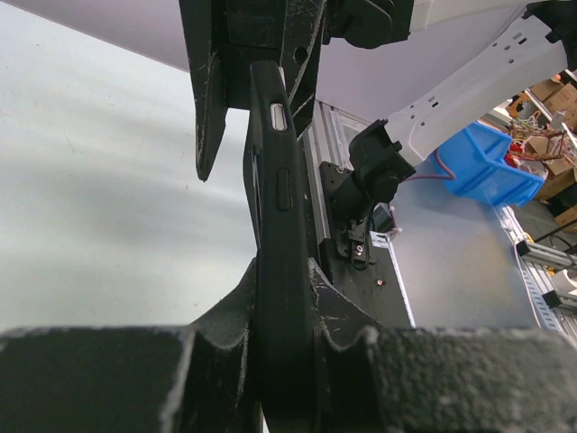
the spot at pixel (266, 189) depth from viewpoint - 97 millimeters
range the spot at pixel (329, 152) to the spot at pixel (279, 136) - 560 millimeters
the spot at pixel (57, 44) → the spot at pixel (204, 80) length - 443 millimeters
